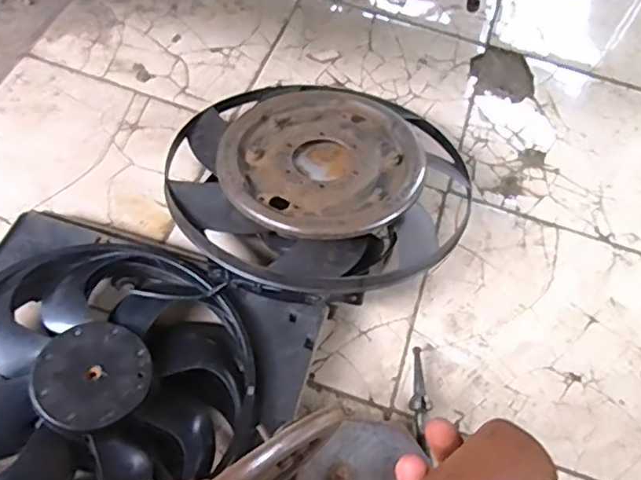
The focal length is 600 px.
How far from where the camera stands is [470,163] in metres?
1.05

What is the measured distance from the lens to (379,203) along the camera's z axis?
824 millimetres

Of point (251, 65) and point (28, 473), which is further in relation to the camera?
point (251, 65)

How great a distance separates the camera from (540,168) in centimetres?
106.0

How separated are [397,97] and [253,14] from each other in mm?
329

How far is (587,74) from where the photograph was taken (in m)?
1.15

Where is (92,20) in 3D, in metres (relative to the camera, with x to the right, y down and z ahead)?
(-0.423, -0.406, 1.109)

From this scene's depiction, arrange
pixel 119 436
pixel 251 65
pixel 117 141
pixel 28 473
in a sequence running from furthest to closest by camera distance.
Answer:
1. pixel 251 65
2. pixel 117 141
3. pixel 119 436
4. pixel 28 473

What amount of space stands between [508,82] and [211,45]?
22.41 inches

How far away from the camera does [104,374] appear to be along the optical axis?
70.8 centimetres

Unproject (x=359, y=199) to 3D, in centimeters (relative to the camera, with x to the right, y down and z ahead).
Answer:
(5.4, -5.6, 82.9)

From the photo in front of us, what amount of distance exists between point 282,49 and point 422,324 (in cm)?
58.3

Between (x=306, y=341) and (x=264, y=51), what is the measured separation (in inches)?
23.26

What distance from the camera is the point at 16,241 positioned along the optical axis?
82.2cm

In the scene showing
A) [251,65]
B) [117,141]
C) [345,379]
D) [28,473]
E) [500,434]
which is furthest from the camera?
[251,65]

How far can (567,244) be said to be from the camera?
0.99 metres

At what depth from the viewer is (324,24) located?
1185 millimetres

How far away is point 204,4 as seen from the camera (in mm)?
1161

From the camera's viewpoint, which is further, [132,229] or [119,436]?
[132,229]

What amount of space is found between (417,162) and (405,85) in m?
0.32

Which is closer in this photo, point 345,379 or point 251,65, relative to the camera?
point 345,379

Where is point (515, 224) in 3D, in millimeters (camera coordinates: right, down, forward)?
(326, -26, 1000)

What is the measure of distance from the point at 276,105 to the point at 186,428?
0.49 metres
